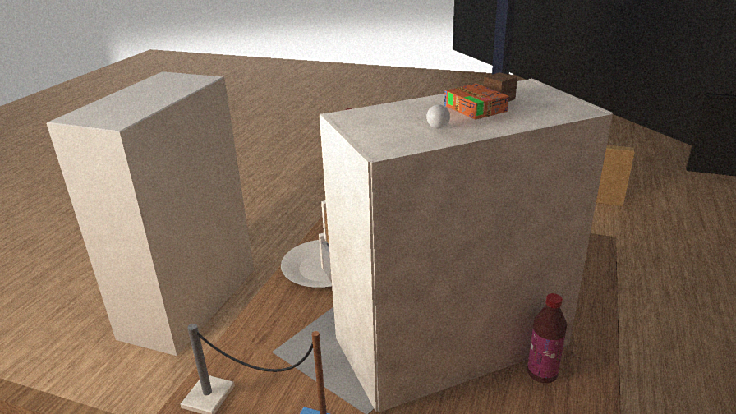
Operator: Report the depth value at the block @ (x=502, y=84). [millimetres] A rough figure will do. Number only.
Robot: 1058
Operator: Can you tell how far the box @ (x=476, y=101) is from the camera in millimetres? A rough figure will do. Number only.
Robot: 1007
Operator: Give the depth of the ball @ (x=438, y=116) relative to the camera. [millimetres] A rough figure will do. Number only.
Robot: 956
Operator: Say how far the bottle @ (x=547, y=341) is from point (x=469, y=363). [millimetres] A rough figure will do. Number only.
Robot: 162
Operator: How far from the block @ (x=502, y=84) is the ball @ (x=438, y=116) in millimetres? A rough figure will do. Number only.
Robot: 181
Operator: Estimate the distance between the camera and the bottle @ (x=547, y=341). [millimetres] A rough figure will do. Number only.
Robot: 1135
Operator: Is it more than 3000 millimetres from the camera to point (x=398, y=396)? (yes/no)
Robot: no
